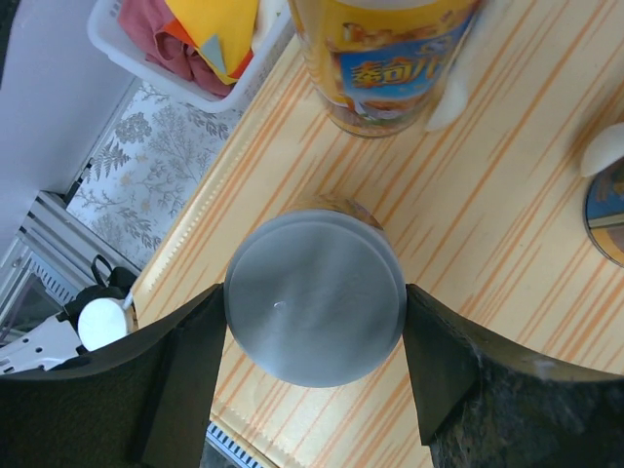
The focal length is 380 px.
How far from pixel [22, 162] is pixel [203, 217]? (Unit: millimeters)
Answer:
545 millimeters
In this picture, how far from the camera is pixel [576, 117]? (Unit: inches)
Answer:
7.8 inches
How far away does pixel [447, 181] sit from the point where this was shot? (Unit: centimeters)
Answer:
21.0 centimeters
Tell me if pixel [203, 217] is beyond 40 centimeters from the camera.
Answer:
no
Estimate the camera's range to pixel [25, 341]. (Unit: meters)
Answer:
0.409 meters
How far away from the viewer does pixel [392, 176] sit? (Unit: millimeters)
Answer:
216 millimeters
